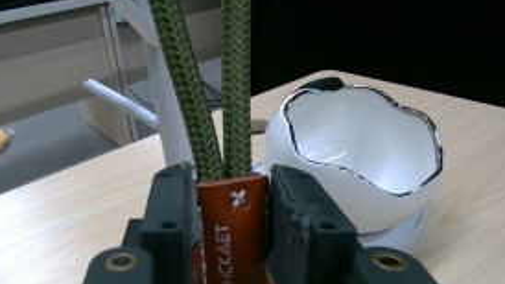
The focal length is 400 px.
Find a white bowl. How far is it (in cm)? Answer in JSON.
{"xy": [358, 139], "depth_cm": 36.8}
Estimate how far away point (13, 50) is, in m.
1.44
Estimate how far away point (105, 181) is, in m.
0.47
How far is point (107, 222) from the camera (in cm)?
39.8
